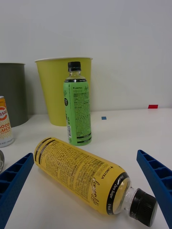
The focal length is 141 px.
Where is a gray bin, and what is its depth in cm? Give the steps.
Location: (12, 93)
Opposite edges: (10, 62), (16, 126)
Apparent size = sqrt((16 - 10)**2 + (126 - 62)**2) = 64 px
True size ~ 23.0 cm
Distance = focal length * true size / apparent size = 141 * 23.0 / 64 = 50.7 cm
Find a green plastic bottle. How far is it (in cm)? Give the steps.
Location: (77, 107)
Opposite edges: (73, 61), (80, 145)
Apparent size = sqrt((80 - 73)**2 + (145 - 61)**2) = 84 px
True size ~ 20.6 cm
Distance = focal length * true size / apparent size = 141 * 20.6 / 84 = 34.6 cm
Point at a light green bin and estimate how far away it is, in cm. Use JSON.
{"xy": [54, 89], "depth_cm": 46.4}
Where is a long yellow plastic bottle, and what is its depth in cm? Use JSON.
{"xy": [82, 175], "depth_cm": 18.4}
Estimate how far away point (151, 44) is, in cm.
57.9
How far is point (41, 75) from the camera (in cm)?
47.1
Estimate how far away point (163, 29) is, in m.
0.561
